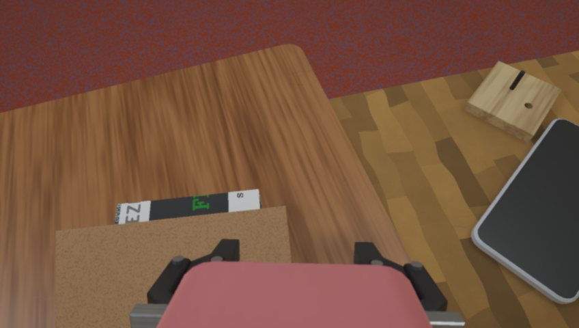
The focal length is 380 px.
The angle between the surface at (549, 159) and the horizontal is 0 degrees.
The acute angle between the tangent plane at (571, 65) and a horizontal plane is 0 degrees.
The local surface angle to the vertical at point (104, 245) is 68 degrees.
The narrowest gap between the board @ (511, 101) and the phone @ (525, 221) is 0.005 m.
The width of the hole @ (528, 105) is 0.007 m.
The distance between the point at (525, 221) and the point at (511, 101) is 0.115 m.
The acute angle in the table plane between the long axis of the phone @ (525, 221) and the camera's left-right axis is 47 degrees.
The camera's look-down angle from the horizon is 58 degrees.
